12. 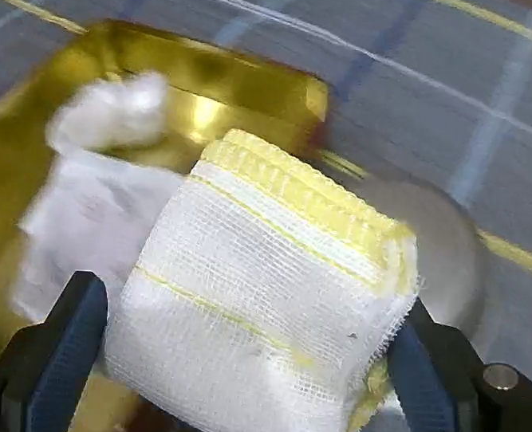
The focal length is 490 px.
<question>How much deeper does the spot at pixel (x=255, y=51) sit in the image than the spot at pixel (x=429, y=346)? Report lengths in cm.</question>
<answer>~27.2cm</answer>
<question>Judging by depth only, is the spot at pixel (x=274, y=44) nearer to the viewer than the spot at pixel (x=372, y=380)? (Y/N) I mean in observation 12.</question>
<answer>N</answer>
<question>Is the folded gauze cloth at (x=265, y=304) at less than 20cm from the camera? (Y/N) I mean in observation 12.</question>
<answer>Y</answer>
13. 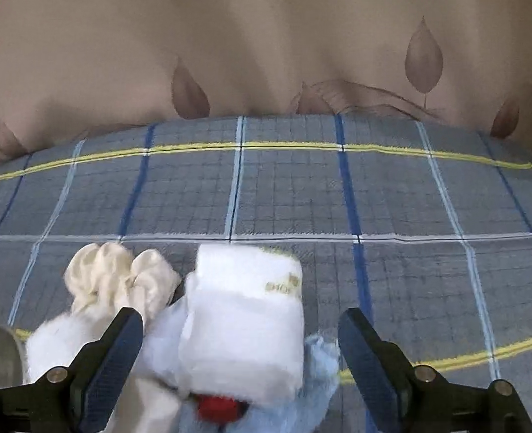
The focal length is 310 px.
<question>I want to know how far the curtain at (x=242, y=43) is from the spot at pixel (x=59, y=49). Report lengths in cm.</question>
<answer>~20.8cm</answer>
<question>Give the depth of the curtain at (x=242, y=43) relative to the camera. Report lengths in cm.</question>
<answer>~26.1cm</answer>
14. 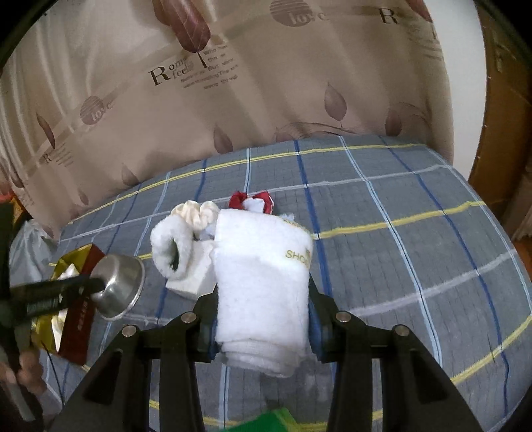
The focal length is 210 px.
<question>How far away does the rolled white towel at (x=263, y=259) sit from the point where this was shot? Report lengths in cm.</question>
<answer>~10.0cm</answer>
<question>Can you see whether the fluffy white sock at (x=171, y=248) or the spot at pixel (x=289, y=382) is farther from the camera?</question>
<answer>the fluffy white sock at (x=171, y=248)</answer>
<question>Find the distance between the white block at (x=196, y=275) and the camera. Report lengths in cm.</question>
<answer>~20.9cm</answer>
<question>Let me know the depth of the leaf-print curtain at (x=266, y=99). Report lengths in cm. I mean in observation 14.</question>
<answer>~36.9cm</answer>
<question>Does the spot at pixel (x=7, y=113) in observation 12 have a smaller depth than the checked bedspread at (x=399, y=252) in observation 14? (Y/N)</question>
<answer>N</answer>
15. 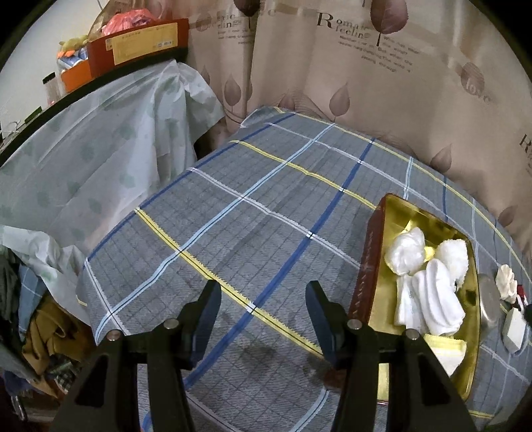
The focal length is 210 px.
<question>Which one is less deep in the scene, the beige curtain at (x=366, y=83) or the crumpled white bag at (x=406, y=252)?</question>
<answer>the crumpled white bag</answer>
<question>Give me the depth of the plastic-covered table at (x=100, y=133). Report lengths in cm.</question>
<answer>~41.1cm</answer>
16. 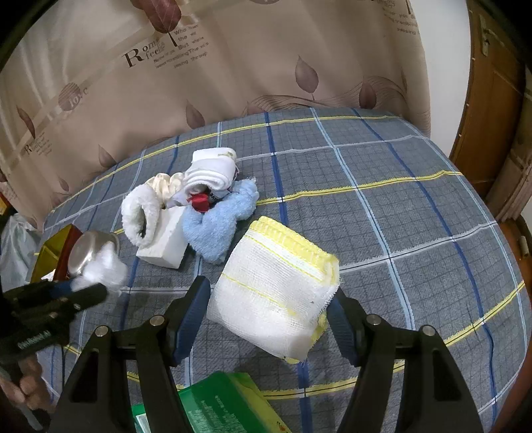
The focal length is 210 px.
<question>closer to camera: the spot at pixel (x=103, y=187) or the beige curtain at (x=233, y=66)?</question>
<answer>the beige curtain at (x=233, y=66)</answer>
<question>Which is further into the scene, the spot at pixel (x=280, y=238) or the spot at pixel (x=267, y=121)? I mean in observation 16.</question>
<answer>the spot at pixel (x=267, y=121)</answer>
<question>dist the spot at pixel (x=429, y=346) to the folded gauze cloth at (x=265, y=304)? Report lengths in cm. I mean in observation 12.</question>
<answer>~3.6cm</answer>
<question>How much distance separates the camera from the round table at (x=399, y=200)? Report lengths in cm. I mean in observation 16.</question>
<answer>~22.5cm</answer>
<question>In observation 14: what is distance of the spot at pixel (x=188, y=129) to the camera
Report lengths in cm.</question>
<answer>~40.7cm</answer>
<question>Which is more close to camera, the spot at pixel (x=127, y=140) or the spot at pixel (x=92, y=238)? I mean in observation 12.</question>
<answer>the spot at pixel (x=92, y=238)</answer>
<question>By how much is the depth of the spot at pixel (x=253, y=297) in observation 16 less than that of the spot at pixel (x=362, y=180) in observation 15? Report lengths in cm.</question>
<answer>20.6cm</answer>
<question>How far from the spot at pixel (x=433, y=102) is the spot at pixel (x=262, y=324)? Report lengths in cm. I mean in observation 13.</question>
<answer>~33.7cm</answer>
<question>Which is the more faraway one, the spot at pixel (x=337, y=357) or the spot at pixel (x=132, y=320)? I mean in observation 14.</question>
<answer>the spot at pixel (x=132, y=320)</answer>
